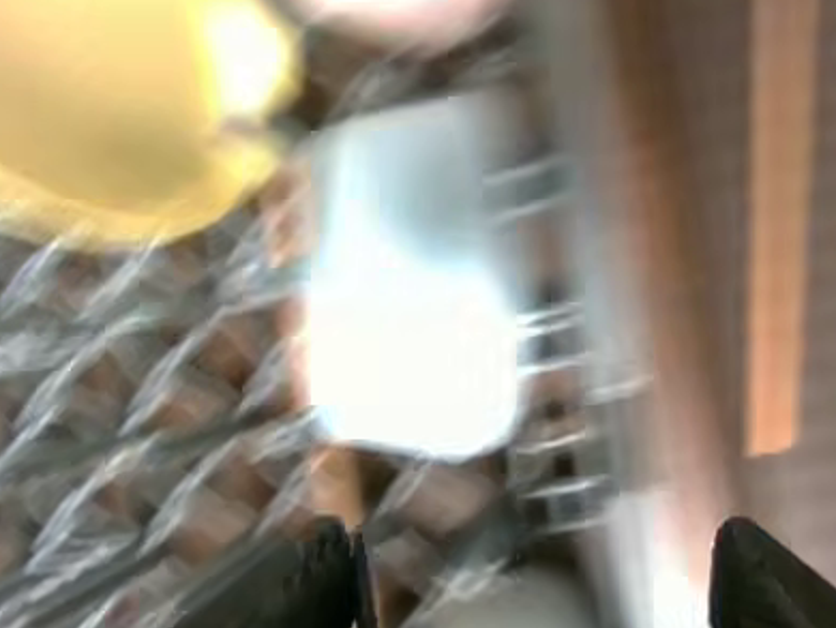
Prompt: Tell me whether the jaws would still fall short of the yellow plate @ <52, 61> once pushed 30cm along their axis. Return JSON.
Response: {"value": false}

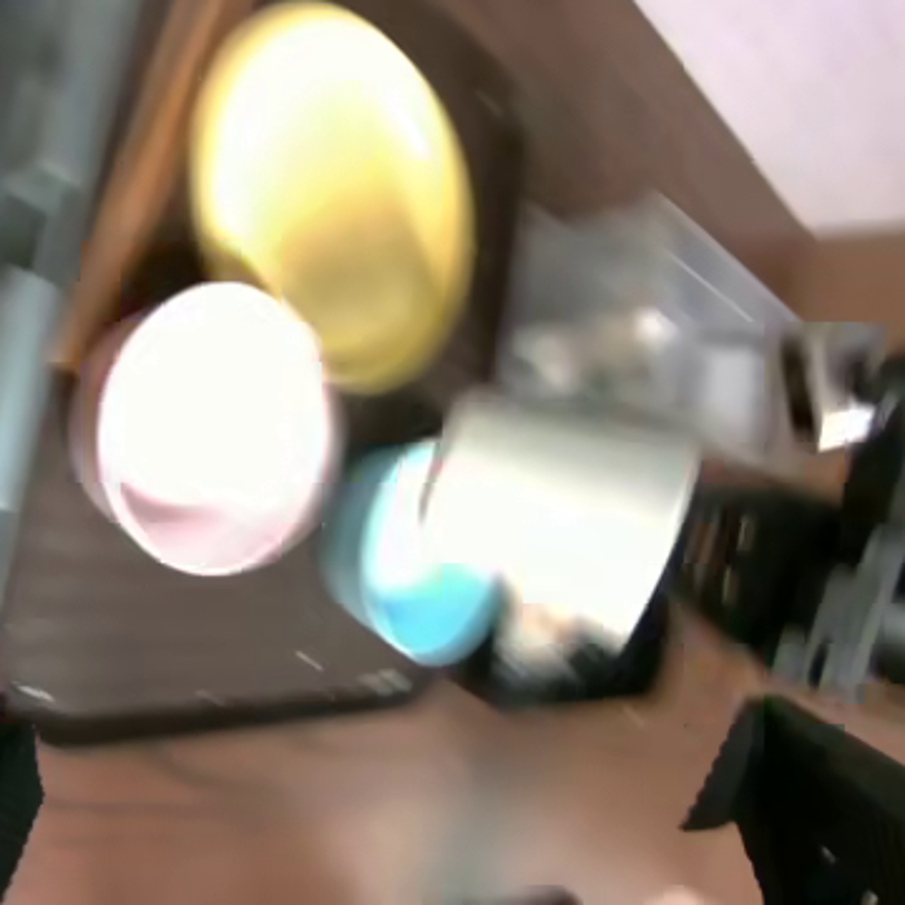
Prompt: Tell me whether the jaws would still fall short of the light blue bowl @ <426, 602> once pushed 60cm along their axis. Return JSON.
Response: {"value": false}

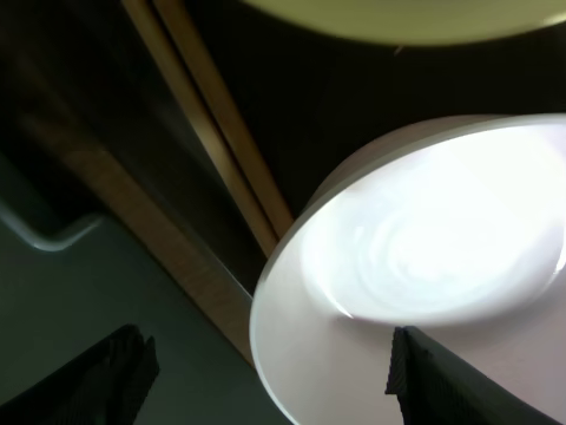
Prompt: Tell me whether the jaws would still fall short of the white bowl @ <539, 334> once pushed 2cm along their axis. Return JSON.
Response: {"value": true}

